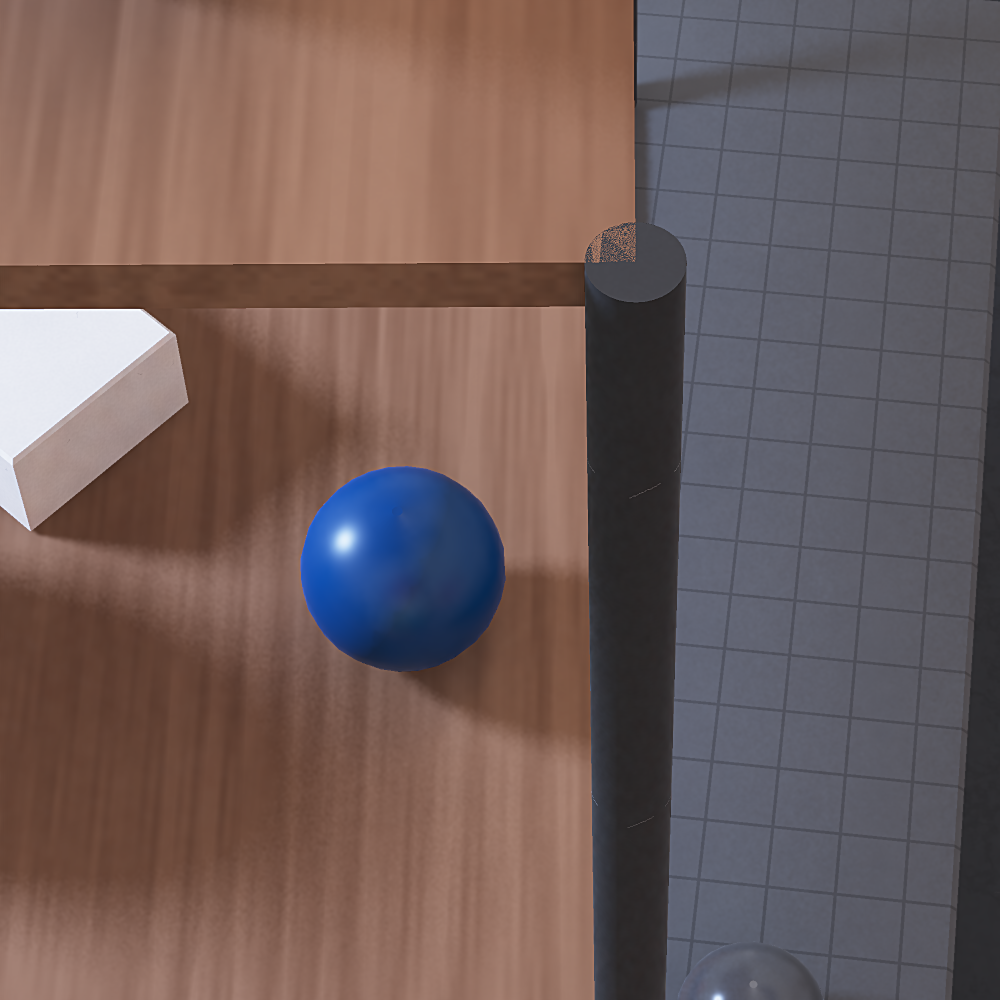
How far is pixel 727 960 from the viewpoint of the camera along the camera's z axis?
88.5cm

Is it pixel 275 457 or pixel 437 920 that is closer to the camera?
pixel 437 920

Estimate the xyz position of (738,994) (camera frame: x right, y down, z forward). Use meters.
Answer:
(0.066, 0.138, 0.876)

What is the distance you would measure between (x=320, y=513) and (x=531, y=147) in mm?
256

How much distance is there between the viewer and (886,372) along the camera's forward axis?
1.049 meters

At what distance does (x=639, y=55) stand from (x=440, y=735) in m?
0.520

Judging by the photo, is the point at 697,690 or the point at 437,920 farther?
the point at 697,690

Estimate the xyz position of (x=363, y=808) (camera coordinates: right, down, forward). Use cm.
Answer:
(-2.8, 6.4, 65.1)

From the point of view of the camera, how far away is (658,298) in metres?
0.389

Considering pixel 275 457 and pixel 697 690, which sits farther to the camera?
pixel 697 690

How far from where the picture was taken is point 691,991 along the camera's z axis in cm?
88.6

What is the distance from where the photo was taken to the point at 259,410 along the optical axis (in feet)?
2.326

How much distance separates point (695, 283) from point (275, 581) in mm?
416

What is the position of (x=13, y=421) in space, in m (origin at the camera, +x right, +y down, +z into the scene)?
(-0.104, -0.017, 0.676)

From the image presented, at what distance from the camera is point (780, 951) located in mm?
891

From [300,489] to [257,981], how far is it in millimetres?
119

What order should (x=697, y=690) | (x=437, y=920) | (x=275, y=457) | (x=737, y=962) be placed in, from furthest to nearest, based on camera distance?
(x=697, y=690), (x=737, y=962), (x=275, y=457), (x=437, y=920)

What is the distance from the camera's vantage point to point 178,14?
419 mm

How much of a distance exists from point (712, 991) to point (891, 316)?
279mm

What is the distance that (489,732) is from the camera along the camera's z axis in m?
0.660

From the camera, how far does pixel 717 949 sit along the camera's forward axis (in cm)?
89.7

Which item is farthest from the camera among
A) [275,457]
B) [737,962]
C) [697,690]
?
[697,690]

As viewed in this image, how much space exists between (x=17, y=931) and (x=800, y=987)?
1.013 ft
